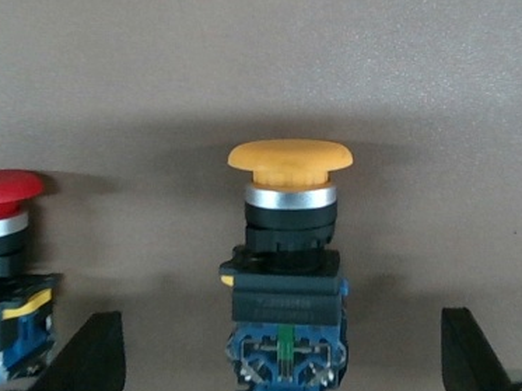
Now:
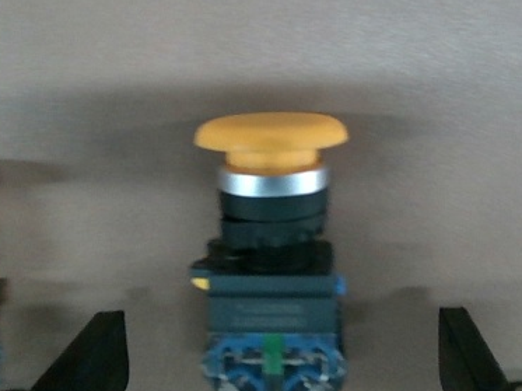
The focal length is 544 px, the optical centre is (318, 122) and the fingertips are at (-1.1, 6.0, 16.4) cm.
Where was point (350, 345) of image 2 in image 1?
[353, 335]
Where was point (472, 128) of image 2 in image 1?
[462, 157]
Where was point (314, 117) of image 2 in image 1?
[326, 144]
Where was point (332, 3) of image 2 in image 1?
[345, 48]
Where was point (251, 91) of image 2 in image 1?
[274, 121]
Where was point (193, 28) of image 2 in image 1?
[228, 67]
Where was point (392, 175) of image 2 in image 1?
[392, 196]
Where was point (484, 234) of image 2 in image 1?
[473, 248]
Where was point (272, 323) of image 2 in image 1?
[286, 316]
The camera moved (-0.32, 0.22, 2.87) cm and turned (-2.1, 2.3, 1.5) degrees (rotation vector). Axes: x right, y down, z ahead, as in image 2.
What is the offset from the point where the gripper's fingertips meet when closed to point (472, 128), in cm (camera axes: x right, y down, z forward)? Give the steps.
Same point in image 1: (462, 157)
Lens distortion: small
With the camera's turn undone = (462, 157) rotated by (2.1, -2.3, -1.5) degrees = (439, 133)
Parallax in x = 439 - 472 = -33 px
Pixels from centre = 439 - 318 = 121 px
Depth = (focal length * move right - pixels from centre * move ahead) / parallax = (544 * (-0.32) - 121 * 2.87) / (-33) = (-174.08 - 347.27) / (-33) = -521.35 / (-33) = 15.8 cm
Right of the camera = (x - centre x) * depth / focal length = (472 - 318) * 15.8 / 544 = 4.5 cm
Down from the camera = (y - centre y) * depth / focal length = (128 - 122) * 15.8 / 544 = 0.2 cm
Offset = (right, down, depth) - fingertips = (4.5, 0.2, 15.8) - (-1.1, 6.0, 16.4) = (5.6, -5.8, -0.6) cm
Would the fingertips close on that exact spot? no
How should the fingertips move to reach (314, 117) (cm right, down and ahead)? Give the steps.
Same point in image 1: (326, 144)
Lens distortion: small, but the point shifts too little to triangulate reliably
Estimated depth ≈ 14.9 cm
Right of the camera = (x - centre x) * depth / focal length = (314 - 318) * 14.9 / 544 = -0.1 cm
Down from the camera = (y - centre y) * depth / focal length = (117 - 122) * 14.9 / 544 = -0.1 cm
Offset = (right, down, depth) - fingertips = (-0.1, -0.1, 14.9) - (-1.1, 6.0, 16.4) = (1.0, -6.1, -1.5) cm
Would the fingertips close on that exact spot? no
